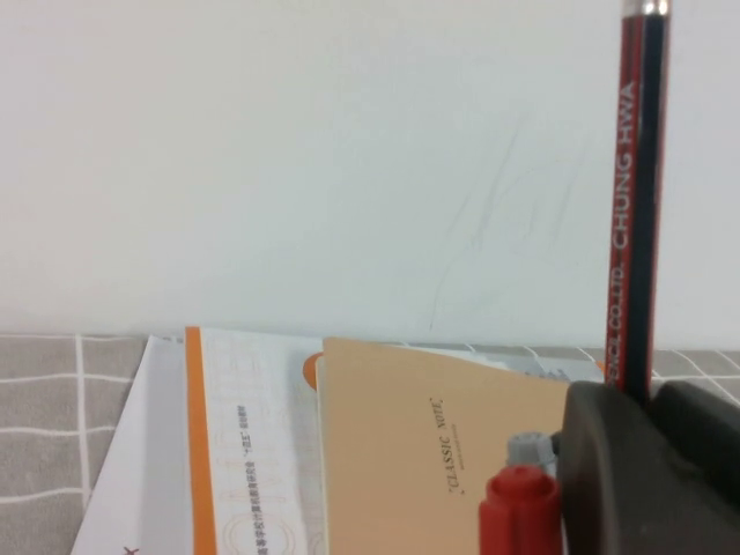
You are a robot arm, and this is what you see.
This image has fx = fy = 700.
How far into the scene is the spot at pixel (272, 355), counting from the camera in cm? Round it. Write numbers in words.

thirty-nine centimetres

For this photo, is the spot at pixel (733, 519) or the spot at pixel (449, 39) closer to the camera?

the spot at pixel (733, 519)

Hey, which is nearer the camera, the spot at pixel (738, 165) or the spot at pixel (83, 219)?

the spot at pixel (83, 219)

From this vantage point, how far off is the spot at pixel (353, 287) in cm? Round it. Write numbers in words.

forty-three centimetres

If you measured straight from the spot at pixel (272, 355) to the spot at pixel (449, 39) with a ruler, what would you get in cm? Round it. Write numbers in words.

twenty centimetres

How distant is the spot at pixel (353, 287) from the spot at pixel (733, 519) in cm? Round it. Write numbers in words.

thirty-seven centimetres

How far away does the spot at pixel (575, 120) sit from the point where this was shot in cm? Round it. Write numbers in words.

forty-two centimetres

